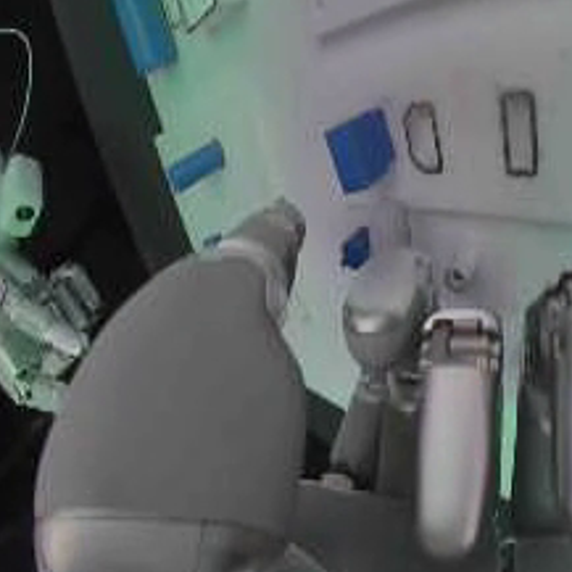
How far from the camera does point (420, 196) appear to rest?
139mm

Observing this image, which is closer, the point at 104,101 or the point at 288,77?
the point at 288,77

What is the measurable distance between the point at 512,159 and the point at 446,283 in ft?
0.162

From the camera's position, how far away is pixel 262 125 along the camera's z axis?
19.8 cm

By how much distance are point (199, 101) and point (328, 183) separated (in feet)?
0.382

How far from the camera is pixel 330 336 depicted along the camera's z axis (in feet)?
0.840

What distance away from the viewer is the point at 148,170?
1.262 ft

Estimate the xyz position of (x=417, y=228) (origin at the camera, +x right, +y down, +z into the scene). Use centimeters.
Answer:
(6.0, -2.1, 15.5)

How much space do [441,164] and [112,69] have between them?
0.360 m

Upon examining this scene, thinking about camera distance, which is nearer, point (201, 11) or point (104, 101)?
point (201, 11)

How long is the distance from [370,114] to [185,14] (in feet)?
0.406

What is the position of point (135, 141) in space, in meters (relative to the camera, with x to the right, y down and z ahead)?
(-0.172, -0.131, 0.376)

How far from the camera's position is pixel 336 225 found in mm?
195

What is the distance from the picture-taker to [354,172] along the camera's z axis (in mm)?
126

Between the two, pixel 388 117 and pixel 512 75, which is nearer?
pixel 512 75

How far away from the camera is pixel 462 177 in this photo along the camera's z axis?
0.121 meters

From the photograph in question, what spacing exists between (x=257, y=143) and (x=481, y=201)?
134 millimetres

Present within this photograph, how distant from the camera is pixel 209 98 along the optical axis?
0.225 metres

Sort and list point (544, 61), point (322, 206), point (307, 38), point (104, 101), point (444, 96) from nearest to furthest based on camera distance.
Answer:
point (544, 61)
point (444, 96)
point (307, 38)
point (322, 206)
point (104, 101)

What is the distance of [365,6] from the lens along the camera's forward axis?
0.116 meters

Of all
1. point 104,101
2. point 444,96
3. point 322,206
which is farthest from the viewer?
point 104,101

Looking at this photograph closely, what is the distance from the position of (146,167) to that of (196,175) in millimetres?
205

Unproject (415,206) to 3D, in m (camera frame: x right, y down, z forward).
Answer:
(0.055, -0.027, 0.144)
